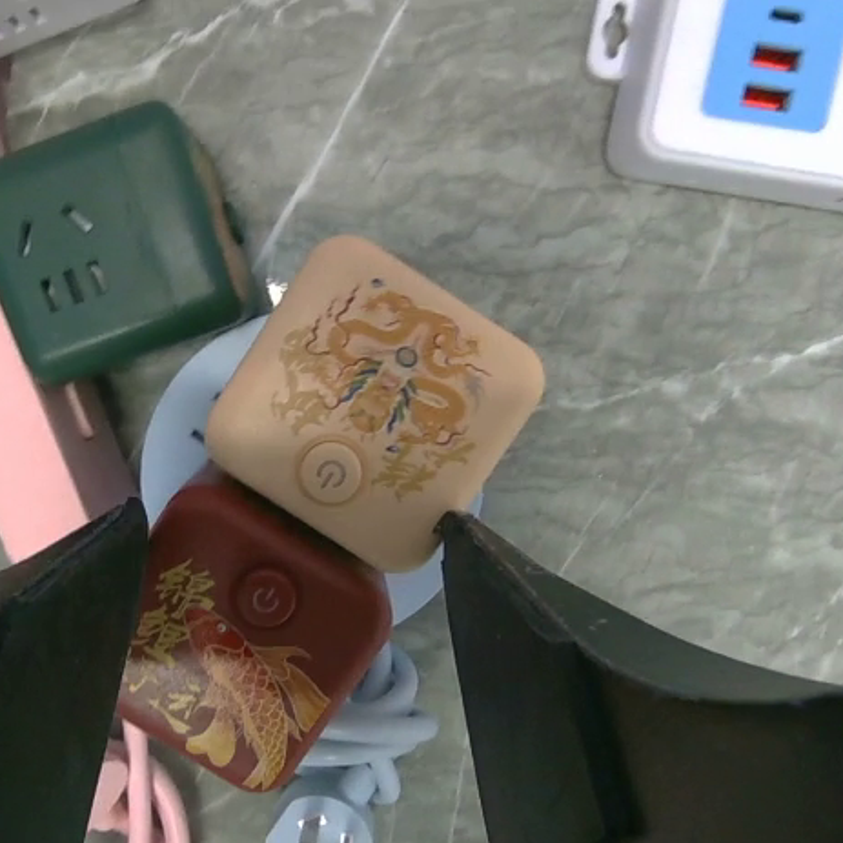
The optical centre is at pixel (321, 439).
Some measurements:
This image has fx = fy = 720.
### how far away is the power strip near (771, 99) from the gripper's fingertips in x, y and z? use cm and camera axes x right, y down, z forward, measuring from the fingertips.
(12.8, -11.0, 4.2)

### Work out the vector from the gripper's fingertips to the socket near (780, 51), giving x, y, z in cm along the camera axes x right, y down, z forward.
(12.9, -12.1, 3.9)

